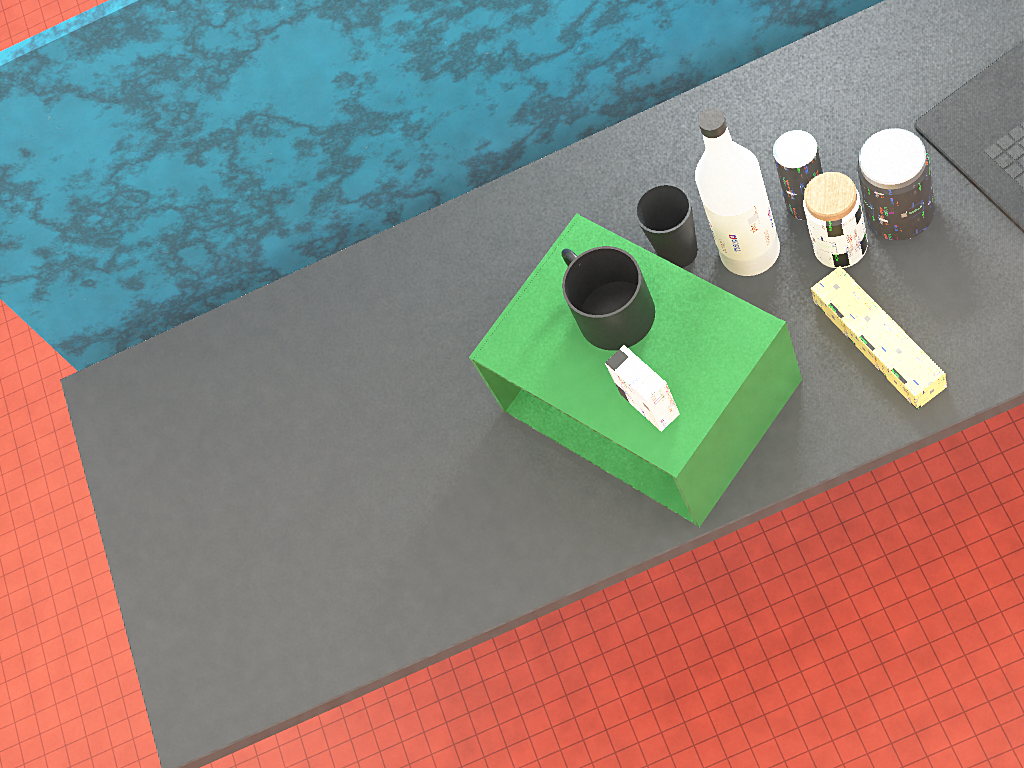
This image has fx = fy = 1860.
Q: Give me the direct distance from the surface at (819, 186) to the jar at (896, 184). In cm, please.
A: 9
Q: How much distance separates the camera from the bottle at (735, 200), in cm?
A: 217
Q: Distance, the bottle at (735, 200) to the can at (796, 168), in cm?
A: 11
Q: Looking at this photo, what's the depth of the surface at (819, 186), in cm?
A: 220
